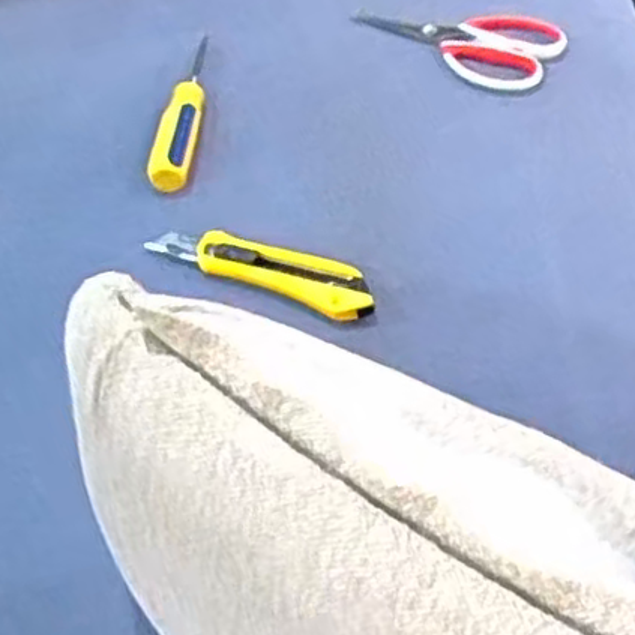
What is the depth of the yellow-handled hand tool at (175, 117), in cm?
81.3
